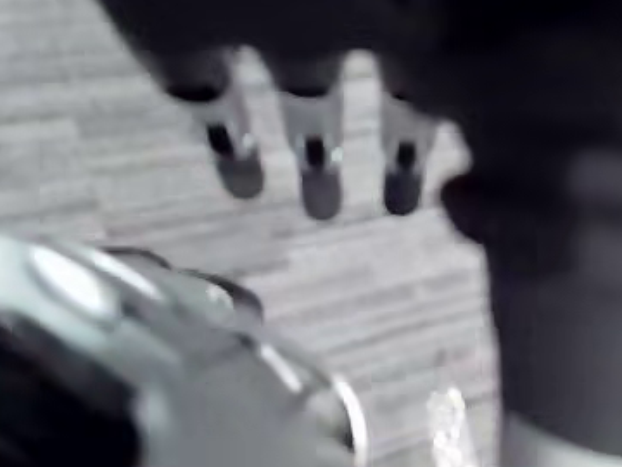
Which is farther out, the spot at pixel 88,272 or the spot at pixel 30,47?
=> spot at pixel 30,47
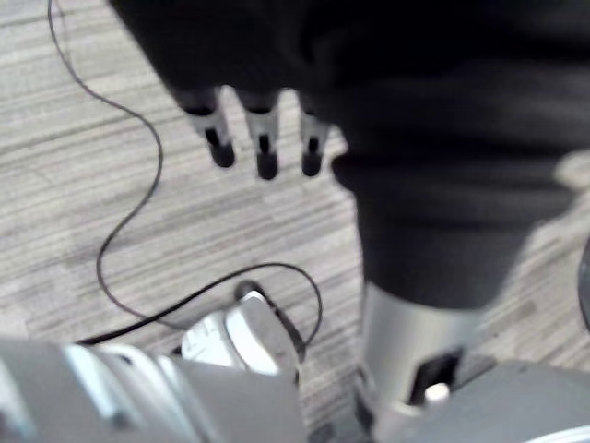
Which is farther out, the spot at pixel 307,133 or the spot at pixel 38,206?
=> spot at pixel 38,206
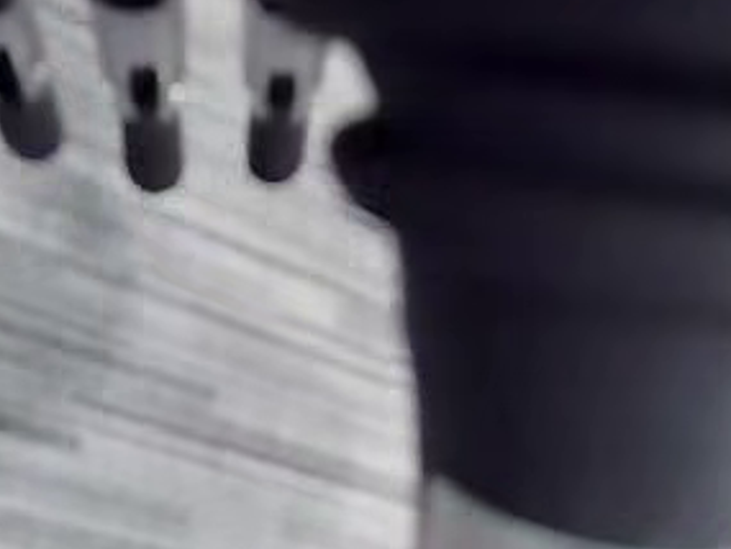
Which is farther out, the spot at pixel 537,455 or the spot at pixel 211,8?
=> spot at pixel 211,8
